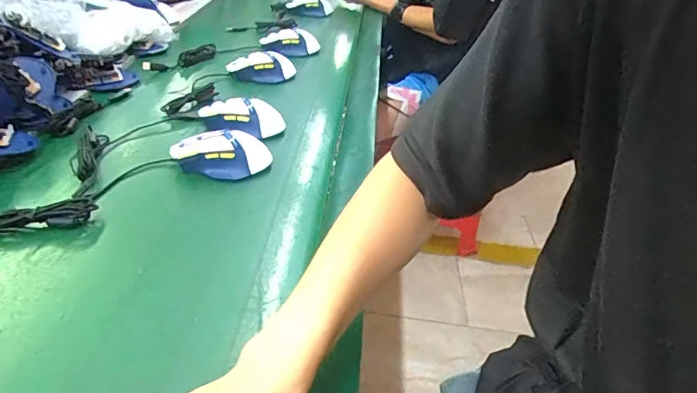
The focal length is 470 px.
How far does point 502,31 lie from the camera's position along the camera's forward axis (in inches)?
11.47

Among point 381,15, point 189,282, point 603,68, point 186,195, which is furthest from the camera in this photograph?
point 381,15

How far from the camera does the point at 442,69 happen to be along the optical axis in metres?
1.272

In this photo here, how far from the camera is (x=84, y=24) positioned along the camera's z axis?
749 mm

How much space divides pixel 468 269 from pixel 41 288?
52.15 inches

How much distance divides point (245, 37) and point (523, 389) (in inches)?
34.70

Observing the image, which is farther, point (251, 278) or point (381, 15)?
point (381, 15)

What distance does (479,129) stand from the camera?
0.334 meters

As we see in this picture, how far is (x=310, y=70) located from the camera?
2.997ft

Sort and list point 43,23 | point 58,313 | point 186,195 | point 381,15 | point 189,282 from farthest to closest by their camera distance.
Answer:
point 381,15 → point 43,23 → point 186,195 → point 189,282 → point 58,313

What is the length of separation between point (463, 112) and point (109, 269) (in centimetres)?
34.1

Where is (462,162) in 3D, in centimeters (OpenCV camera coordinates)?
(8.3, -2.5, 35.3)

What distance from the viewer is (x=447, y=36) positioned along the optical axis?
3.935 feet

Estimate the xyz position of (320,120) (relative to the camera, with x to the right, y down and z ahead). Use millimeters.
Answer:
(-45, -118, 732)

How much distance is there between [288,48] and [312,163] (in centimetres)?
42.4

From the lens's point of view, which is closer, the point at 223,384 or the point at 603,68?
the point at 603,68

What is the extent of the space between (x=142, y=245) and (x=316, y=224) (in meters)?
0.182

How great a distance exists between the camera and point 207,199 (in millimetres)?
549

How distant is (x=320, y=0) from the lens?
1228 millimetres

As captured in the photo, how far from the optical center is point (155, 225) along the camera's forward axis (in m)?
0.503

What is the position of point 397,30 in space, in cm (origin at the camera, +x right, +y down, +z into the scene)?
(12.3, -42.0, 120.5)

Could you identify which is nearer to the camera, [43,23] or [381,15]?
[43,23]

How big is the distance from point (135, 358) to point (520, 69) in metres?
0.350
